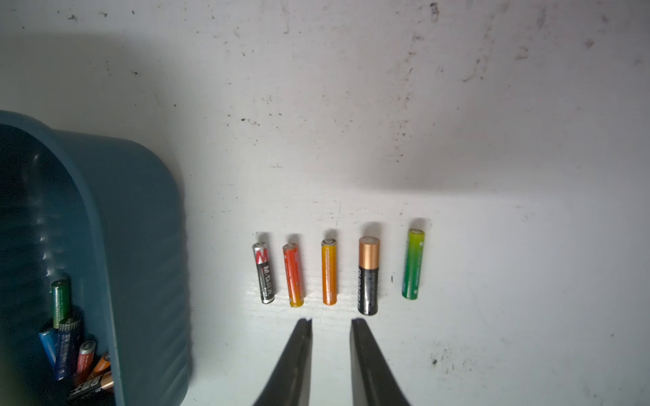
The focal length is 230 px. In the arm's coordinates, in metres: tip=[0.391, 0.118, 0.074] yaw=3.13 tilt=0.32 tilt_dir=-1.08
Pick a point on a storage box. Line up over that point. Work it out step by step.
Storage box: at (134, 228)
Spot straight below the gripper: (340, 260)
Offset right in the picture ≈ -0.113 m
Offset up in the picture ≈ 0.029 m
Picture right, in the arm's axes = (cos(yaw), sin(yaw)) = (cos(3.13), sin(3.13)) = (-1.000, 0.012)
Picture up, in the arm's axes = (-sin(yaw), cos(yaw)) = (-0.012, -1.000)
Move = offset right × picture right + offset up × picture up = -0.113 × (-1.000, 0.012) + 0.029 × (-0.012, -1.000) = (0.113, -0.030) m
Target = tip + move = (0.391, 0.118) + (0.113, -0.030) = (0.504, 0.088) m
Length of the move = √(0.113² + (-0.030)²) = 0.117 m
Already lined up (within 0.02 m)? 0.117 ≥ 0.02, so no
